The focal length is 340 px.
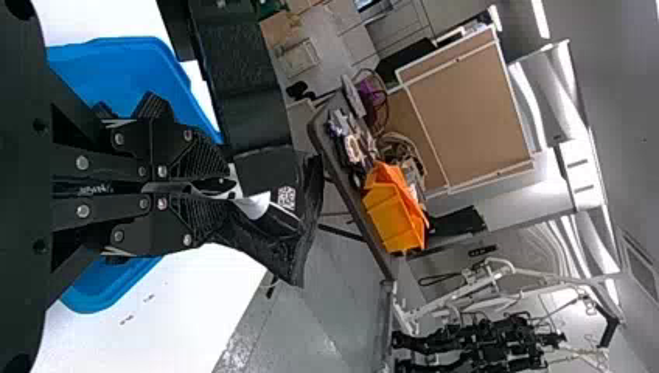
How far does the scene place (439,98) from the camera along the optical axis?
11.177ft

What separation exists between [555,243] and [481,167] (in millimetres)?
2021

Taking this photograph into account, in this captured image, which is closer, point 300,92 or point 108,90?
point 108,90

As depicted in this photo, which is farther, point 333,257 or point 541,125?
point 541,125

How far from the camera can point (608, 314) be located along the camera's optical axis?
241.4cm

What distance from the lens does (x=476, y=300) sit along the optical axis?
3.979 m

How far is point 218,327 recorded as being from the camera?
0.498 m

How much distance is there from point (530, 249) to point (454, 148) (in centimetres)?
224.4

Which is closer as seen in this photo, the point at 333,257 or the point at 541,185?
the point at 333,257

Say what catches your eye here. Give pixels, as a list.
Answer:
- black package (268,240)

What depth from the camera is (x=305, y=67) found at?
10.379 feet

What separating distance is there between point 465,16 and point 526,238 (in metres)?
3.193

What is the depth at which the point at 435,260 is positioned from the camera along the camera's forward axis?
16.021 ft

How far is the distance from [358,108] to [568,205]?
404.0cm

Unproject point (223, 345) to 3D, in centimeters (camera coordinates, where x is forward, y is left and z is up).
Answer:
(49.4, 16.4, -23.7)

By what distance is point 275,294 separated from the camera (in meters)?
1.940

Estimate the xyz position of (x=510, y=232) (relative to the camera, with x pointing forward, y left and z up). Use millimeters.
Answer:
(4693, -2465, -661)

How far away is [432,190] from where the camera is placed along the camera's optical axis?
378.9cm
